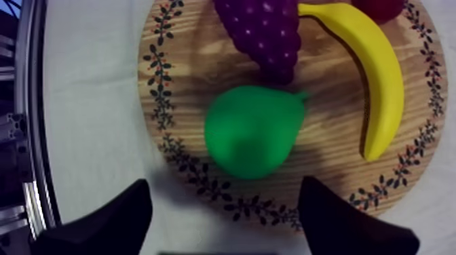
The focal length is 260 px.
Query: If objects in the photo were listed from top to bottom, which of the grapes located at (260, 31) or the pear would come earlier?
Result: the grapes
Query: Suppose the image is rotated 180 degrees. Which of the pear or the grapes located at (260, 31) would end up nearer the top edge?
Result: the pear
